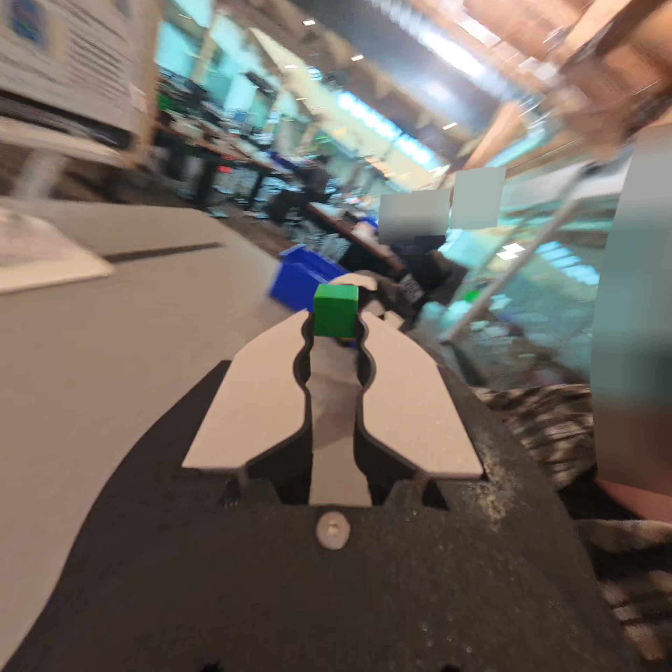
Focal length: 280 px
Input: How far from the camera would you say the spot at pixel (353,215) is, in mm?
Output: 1890 mm
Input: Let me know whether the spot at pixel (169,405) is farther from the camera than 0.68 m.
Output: No
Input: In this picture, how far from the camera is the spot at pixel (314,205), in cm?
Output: 184.2 cm
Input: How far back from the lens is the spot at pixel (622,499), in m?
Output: 0.273 m
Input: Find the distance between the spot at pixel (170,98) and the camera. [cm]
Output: 388.6 cm
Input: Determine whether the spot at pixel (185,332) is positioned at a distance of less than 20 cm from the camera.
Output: No
